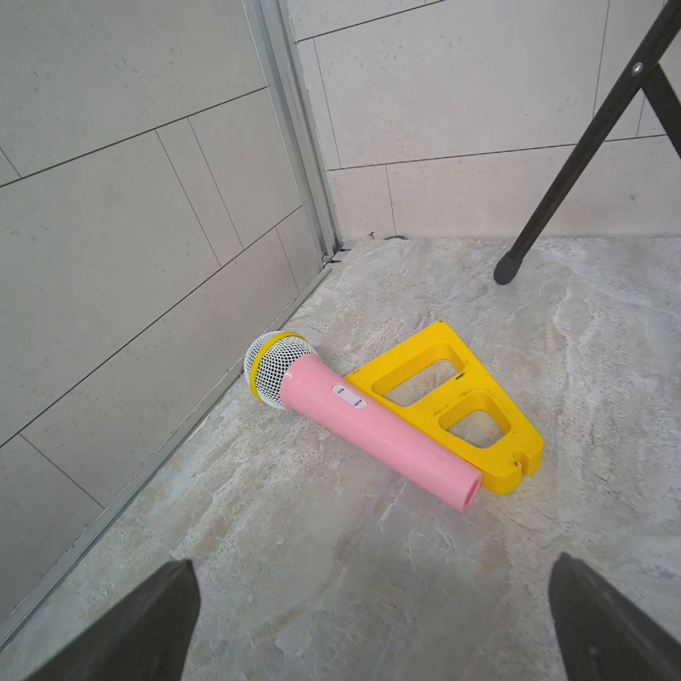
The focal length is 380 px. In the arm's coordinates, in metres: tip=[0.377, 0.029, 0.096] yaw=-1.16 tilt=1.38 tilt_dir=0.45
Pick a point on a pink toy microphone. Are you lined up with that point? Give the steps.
Pink toy microphone: pixel (290, 379)
Spot straight below the gripper: below the image
Gap right in the image ~ -0.063 m
Gap up in the image ~ 0.136 m
Image right, in the arm's axes = (cos(yaw), sin(yaw)) = (cos(-1.16), sin(-1.16)) = (0.399, -0.917)
Image up, in the arm's axes = (-sin(yaw), cos(yaw)) = (0.917, 0.399)
Move = gap right * image right + gap up * image up = -0.063 * (0.399, -0.917) + 0.136 * (0.917, 0.399) = (0.100, 0.112) m
Target = tip + move = (0.377, 0.029) + (0.100, 0.112) = (0.477, 0.141) m
Length of the move = sqrt(0.100**2 + 0.112**2) = 0.150 m
Lined up (within 0.02 m)? 0.150 >= 0.02, so no
